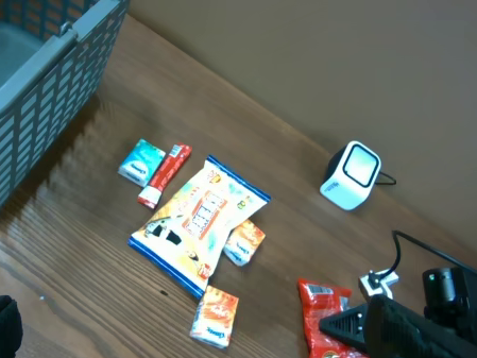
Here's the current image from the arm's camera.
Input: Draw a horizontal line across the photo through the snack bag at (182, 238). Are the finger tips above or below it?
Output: below
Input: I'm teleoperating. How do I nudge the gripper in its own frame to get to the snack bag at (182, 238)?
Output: 1.6cm left, 22.9cm down, 38.0cm forward
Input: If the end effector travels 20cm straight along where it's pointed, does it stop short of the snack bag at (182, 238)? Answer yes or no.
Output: yes
